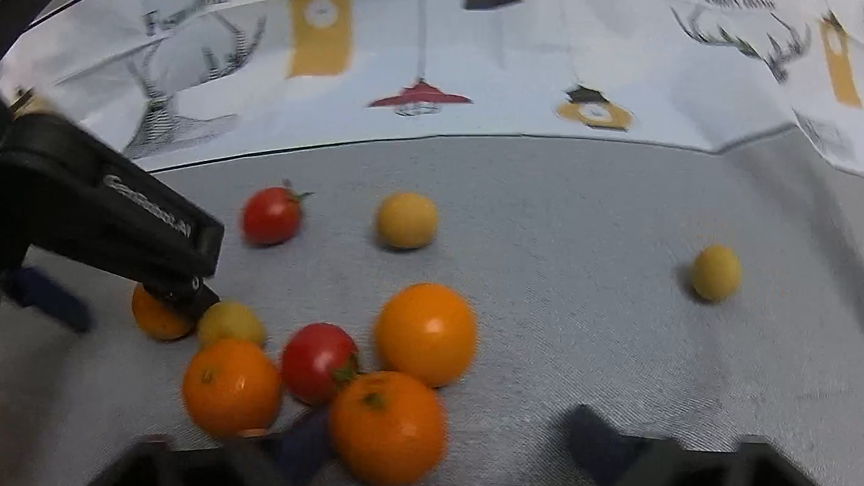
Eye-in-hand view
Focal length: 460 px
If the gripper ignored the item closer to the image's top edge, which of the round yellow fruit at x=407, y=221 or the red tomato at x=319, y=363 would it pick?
The red tomato.

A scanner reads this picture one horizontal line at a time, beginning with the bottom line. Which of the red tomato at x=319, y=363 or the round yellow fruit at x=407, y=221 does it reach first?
The red tomato.

